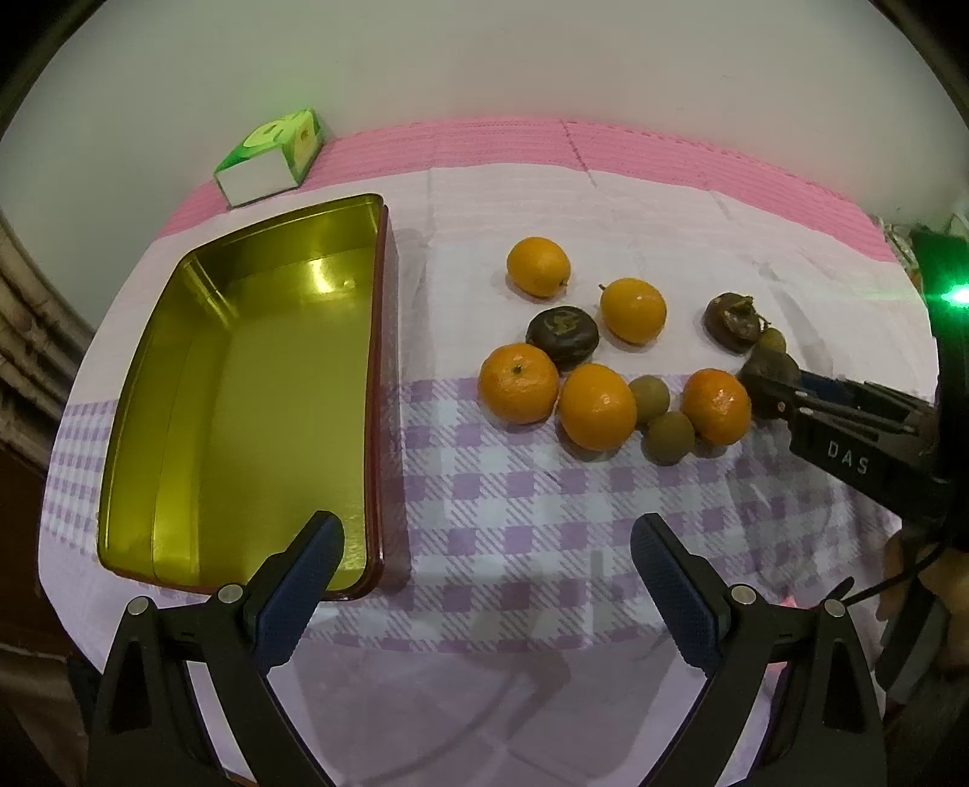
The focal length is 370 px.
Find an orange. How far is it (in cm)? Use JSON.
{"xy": [597, 405], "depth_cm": 15.8}
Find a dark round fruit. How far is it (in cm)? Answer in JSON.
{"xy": [563, 332], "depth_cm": 18.5}
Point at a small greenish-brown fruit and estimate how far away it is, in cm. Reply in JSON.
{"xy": [671, 438], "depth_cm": 16.4}
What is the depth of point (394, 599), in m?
0.149
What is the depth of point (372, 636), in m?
0.140
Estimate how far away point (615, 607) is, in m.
0.144
